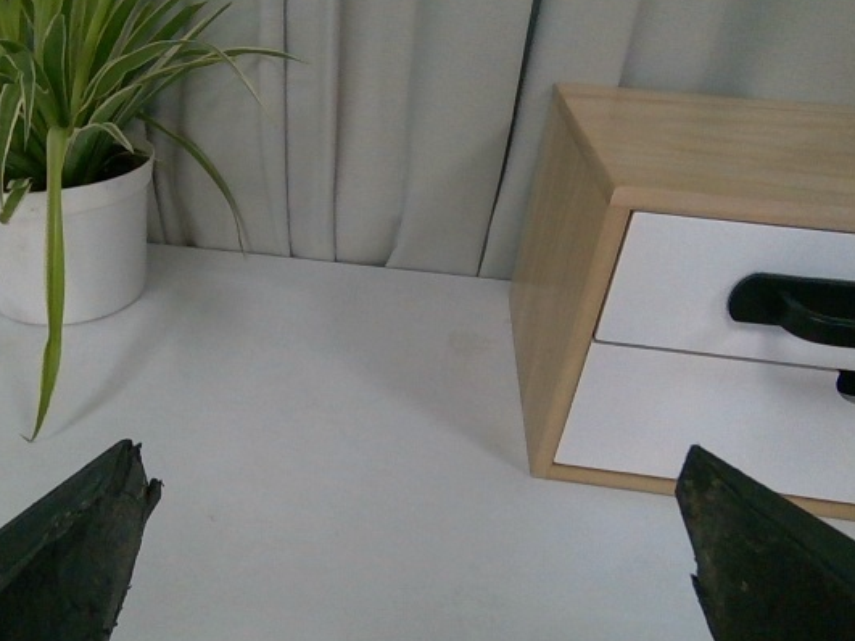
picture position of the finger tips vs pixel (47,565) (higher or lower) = Higher
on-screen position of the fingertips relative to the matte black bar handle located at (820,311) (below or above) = Below
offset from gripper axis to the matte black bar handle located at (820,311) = Right by 23.9 centimeters and down by 8.1 centimeters
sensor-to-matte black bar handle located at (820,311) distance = 33.1 centimeters
